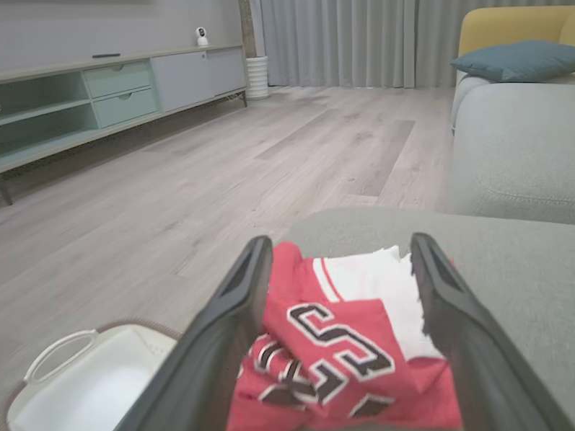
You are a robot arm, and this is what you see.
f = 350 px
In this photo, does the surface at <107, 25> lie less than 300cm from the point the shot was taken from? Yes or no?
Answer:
yes
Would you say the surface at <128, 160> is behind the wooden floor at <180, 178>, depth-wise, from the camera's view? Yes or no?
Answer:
yes
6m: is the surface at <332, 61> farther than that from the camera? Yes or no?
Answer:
no
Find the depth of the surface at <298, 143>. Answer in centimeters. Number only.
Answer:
206.0
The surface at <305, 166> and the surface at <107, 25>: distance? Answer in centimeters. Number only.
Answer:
164.2
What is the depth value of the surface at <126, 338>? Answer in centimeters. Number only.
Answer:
66.8
